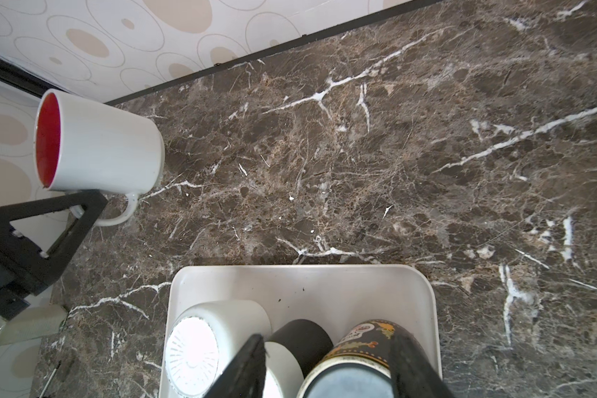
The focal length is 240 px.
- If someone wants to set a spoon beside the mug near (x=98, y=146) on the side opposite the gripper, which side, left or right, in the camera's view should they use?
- Left
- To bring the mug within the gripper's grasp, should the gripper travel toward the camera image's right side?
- No
